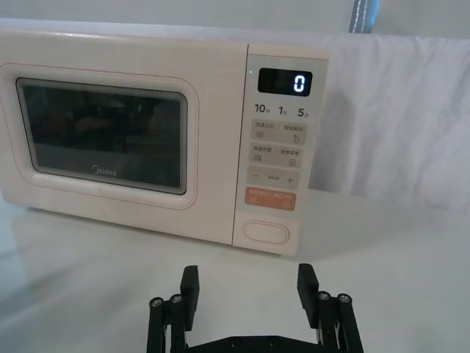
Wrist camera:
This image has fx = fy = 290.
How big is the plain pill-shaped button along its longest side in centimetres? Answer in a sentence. It comes to about 5.6 cm.
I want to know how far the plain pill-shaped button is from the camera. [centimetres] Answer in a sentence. It's 35.6 cm away.
